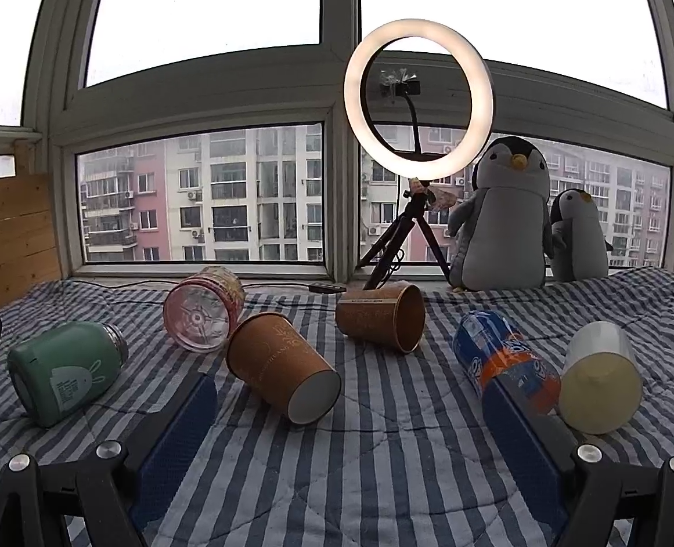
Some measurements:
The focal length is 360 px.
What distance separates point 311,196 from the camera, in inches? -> 27.8 inches
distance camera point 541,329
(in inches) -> 16.4 inches
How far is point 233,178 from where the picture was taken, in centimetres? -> 70.4 centimetres
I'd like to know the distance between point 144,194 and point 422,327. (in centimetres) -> 67.1 centimetres
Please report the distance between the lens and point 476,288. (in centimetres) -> 58.8 centimetres
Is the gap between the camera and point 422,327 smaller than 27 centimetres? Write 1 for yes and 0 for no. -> 0
